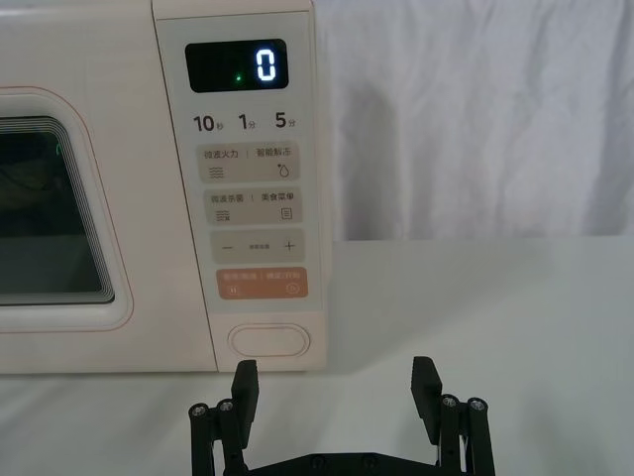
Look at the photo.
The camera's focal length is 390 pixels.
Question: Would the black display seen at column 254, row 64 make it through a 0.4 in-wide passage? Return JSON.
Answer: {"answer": false}

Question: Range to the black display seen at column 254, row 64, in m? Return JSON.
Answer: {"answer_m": 0.201}

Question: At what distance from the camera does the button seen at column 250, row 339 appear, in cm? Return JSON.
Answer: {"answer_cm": 27.3}

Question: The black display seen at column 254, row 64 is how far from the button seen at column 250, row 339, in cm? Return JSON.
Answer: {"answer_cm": 17.6}

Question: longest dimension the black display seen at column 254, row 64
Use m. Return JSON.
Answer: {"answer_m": 0.051}

